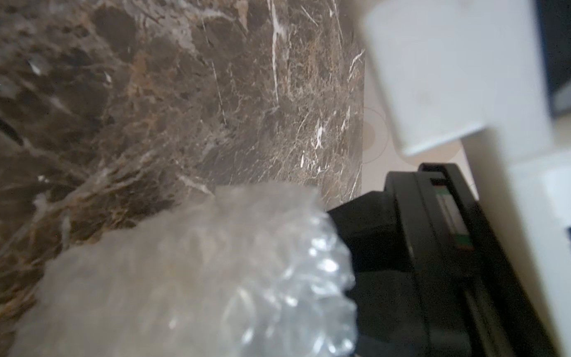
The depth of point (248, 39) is 16.8 centimetres.
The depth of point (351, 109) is 39.9 centimetres.
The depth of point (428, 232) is 9.5 centimetres.
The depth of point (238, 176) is 17.1 centimetres.
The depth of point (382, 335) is 7.3 centimetres.
